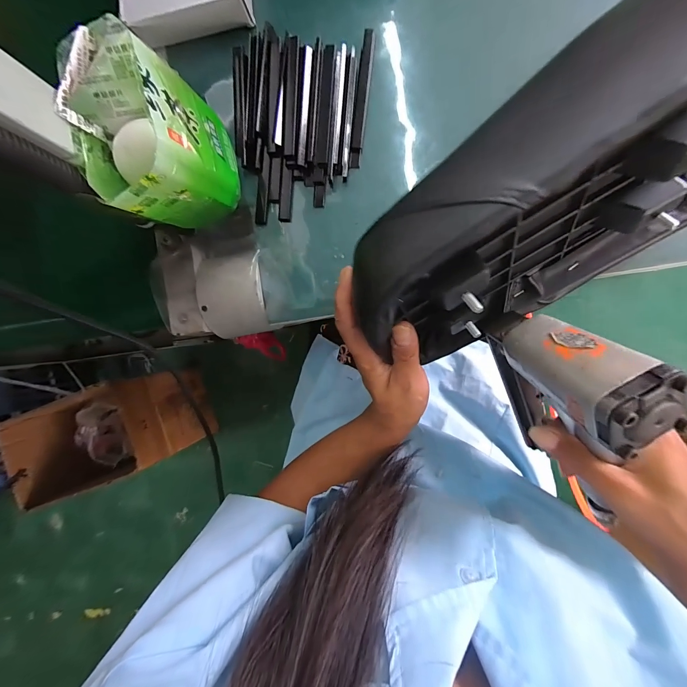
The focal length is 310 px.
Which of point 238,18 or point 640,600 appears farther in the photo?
point 238,18

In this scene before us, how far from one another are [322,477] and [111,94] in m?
0.345

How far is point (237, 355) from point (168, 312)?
0.785 m

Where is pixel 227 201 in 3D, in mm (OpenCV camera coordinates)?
(-102, -125, 275)

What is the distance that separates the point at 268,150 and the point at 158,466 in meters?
1.372

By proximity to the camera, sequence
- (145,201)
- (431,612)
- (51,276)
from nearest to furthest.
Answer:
(431,612) < (145,201) < (51,276)

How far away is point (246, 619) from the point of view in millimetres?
169

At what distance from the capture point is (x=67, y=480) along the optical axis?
932 mm

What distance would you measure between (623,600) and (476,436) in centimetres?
21.8

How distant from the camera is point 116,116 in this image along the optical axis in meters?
0.226

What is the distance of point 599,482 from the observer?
20.2 centimetres

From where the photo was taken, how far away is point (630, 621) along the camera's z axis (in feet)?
0.587

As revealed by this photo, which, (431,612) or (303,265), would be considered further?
(303,265)

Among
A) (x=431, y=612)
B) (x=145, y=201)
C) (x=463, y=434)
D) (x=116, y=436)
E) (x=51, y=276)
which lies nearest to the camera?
(x=431, y=612)

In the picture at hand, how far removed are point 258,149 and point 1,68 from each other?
179 millimetres

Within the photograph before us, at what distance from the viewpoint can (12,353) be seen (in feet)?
2.556

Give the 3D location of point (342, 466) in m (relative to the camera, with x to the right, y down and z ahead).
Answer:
(-0.001, 0.117, 0.296)

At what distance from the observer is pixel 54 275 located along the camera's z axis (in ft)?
2.321

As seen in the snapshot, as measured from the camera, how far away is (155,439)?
0.882 meters

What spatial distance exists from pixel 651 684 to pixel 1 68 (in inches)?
18.83

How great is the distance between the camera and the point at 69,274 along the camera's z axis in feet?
2.396

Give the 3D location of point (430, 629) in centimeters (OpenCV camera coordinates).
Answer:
(4.3, 14.2, 15.5)

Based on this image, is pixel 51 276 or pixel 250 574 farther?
pixel 51 276
